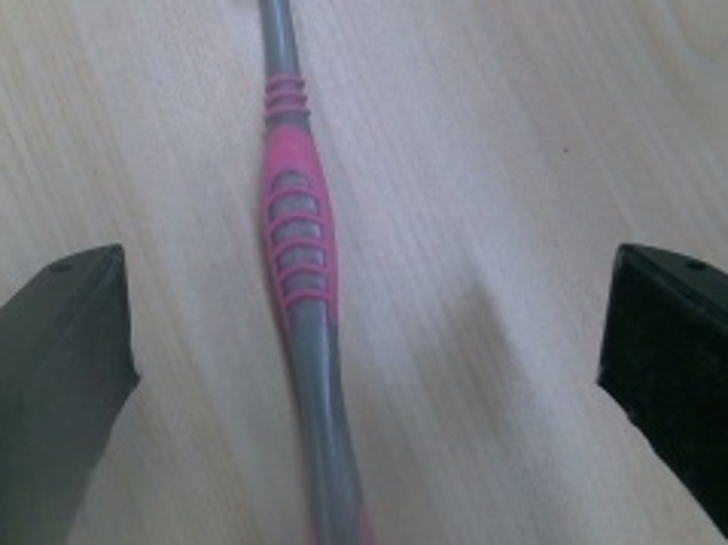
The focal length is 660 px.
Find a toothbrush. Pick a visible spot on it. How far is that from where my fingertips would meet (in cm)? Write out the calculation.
Where the fingertips would meet: pixel (358, 281), depth: about 11.2 cm
Toothbrush: pixel (296, 217), depth: about 12.6 cm
Forward = object depth - fingertip depth = 12.6 - 11.2 = 1.4 cm
Right of the fingertips: about -1.1 cm
Down from the fingertips: about -1.1 cm
Straight-line distance = sqrt(forward^2 + right^2 + down^2) = sqrt(1.4^2 + (-1.1)^2 + (-1.1)^2) = 2.1 cm
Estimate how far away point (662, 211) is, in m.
0.140
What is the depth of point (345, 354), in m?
0.133
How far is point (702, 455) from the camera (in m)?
0.078
